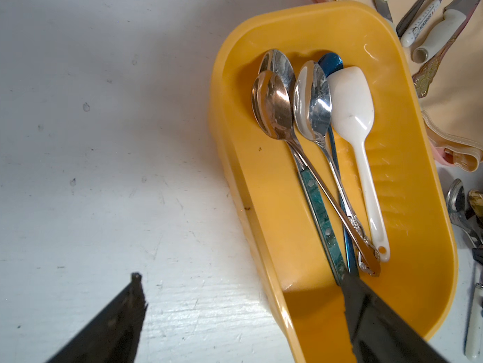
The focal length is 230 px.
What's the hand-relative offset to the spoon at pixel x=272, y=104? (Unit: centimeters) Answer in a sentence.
I can touch the spoon at pixel x=272, y=104 with my fingertips by moving 2 cm right, 4 cm up and 12 cm forward.
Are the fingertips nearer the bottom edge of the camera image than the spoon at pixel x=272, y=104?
Yes.
